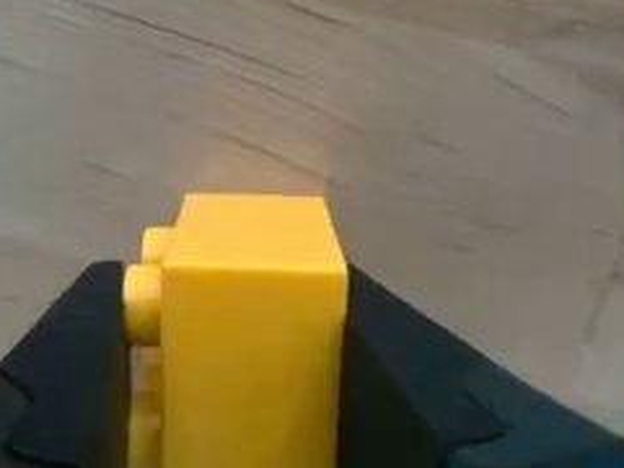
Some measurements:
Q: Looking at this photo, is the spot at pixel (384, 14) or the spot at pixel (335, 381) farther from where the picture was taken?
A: spot at pixel (384, 14)
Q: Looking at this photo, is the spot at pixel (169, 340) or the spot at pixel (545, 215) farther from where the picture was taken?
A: spot at pixel (545, 215)
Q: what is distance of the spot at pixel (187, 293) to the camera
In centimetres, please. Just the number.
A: 8.7
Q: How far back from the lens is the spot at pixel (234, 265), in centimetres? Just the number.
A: 8.8
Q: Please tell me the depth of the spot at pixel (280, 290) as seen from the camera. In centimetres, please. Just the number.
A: 8.9
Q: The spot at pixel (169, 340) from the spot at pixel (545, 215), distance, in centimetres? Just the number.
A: 5.8
